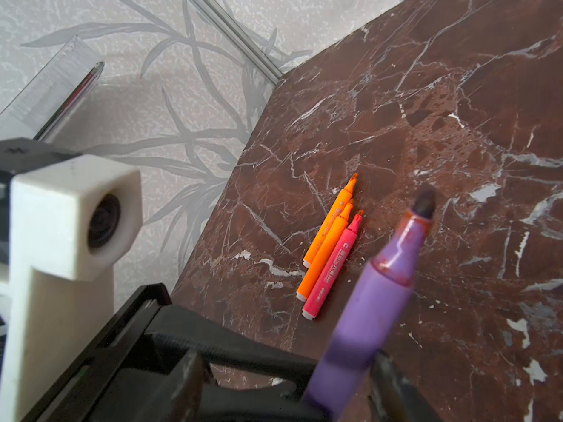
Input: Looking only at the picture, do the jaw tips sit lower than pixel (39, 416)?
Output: No.
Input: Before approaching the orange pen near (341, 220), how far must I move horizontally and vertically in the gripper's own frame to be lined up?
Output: Right by 7.2 cm, down by 8.1 cm.
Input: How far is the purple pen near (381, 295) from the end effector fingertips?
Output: Roughly 4.0 cm.
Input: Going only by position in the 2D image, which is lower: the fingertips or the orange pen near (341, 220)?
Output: The fingertips.
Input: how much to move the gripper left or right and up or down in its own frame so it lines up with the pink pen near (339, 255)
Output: Right by 6.4 cm, down by 10.1 cm.
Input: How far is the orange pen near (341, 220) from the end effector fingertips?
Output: Roughly 24.6 cm.
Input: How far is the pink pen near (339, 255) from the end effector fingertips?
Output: Roughly 22.1 cm.
